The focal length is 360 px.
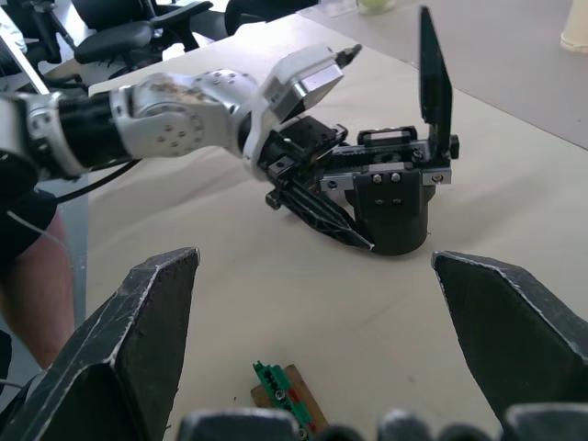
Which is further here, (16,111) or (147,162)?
(147,162)

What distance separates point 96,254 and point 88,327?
277 millimetres

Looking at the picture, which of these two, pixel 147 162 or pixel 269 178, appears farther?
pixel 147 162

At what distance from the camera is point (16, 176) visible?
0.258m

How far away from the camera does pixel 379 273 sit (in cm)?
23.0

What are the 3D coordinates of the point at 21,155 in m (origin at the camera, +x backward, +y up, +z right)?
(-0.256, 0.048, -0.199)

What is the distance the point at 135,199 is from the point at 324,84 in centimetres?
22.4

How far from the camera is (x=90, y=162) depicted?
0.283 metres

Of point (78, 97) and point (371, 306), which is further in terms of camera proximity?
point (78, 97)

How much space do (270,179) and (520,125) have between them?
0.227 meters

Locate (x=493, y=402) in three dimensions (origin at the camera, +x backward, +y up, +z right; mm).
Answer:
(-79, -40, 44)

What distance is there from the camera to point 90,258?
0.300m

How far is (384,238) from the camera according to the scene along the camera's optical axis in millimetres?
230

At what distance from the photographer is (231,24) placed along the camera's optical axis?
4.066 ft

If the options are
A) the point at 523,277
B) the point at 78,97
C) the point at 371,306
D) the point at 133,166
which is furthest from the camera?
the point at 133,166

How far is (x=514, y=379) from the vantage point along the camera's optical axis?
2.83 inches

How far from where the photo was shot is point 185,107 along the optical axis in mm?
267

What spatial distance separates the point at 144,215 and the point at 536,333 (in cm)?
32.0

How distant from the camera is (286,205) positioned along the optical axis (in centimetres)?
25.5

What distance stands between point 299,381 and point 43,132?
0.830 ft

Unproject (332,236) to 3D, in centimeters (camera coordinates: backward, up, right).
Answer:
(-24.5, -1.0, 2.4)

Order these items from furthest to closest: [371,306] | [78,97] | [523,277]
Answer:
1. [78,97]
2. [371,306]
3. [523,277]
